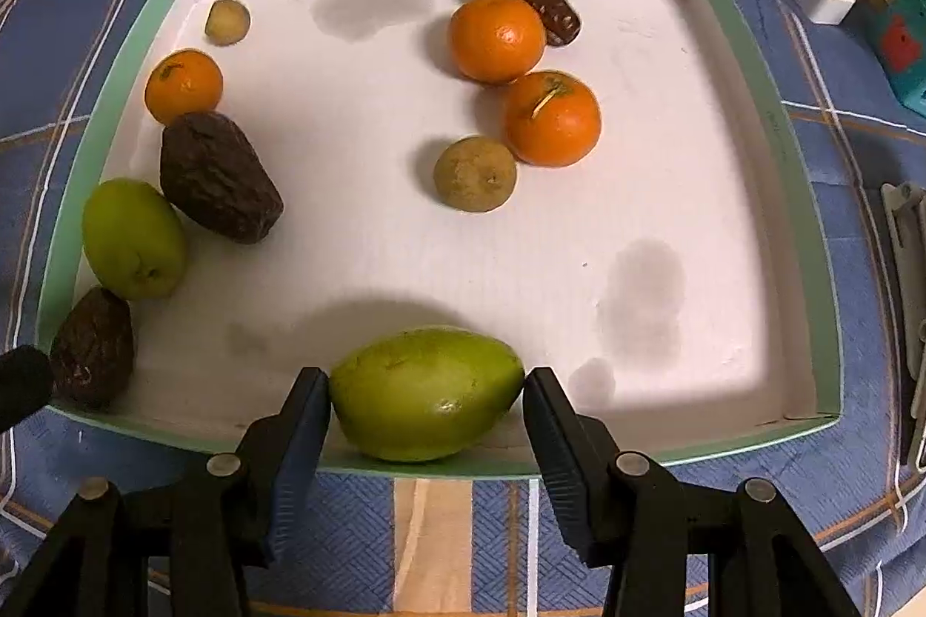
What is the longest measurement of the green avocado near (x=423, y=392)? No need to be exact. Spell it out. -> five centimetres
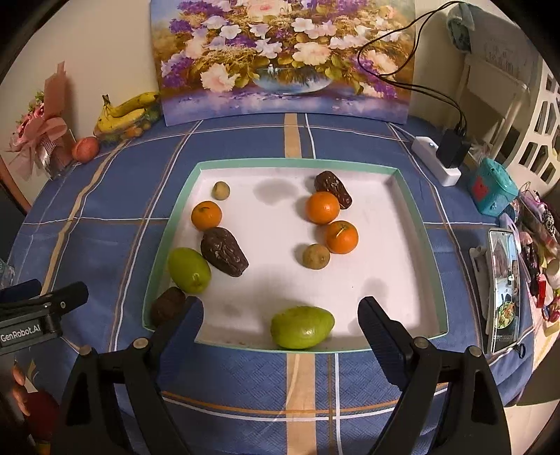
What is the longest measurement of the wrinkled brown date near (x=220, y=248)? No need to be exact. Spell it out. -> five centimetres
